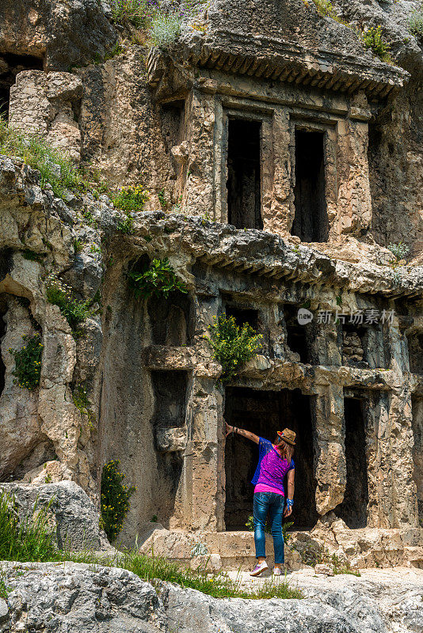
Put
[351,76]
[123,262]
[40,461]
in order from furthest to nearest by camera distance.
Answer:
[351,76]
[123,262]
[40,461]

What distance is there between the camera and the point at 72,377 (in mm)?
8211

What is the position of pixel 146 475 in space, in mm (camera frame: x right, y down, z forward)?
(-947, 2313, 9812)

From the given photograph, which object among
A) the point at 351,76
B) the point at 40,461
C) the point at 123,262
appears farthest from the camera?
the point at 351,76

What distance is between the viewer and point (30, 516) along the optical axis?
6117 millimetres

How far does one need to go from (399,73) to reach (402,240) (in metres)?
3.07

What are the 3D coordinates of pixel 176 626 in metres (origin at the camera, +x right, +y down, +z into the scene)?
(-0.28, 2.49, 5.44)

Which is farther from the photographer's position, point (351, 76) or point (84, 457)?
point (351, 76)

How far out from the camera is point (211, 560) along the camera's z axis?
8.95 meters

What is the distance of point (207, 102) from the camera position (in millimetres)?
11484

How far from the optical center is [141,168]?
11.7m

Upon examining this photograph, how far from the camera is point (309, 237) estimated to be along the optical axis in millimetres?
13438

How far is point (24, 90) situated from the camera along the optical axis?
11.1 meters

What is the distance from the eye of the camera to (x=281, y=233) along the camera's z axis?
11.4 meters

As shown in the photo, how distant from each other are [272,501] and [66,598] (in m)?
4.20

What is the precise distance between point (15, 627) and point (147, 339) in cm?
592

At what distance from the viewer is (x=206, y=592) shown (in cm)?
626

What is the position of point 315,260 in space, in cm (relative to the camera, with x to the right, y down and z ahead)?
(163, -87, 1058)

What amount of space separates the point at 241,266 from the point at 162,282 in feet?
4.06

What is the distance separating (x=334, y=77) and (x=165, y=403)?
21.0 feet

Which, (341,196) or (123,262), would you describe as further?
(341,196)

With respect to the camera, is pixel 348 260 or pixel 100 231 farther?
pixel 348 260

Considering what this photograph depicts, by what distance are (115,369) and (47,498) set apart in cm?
363
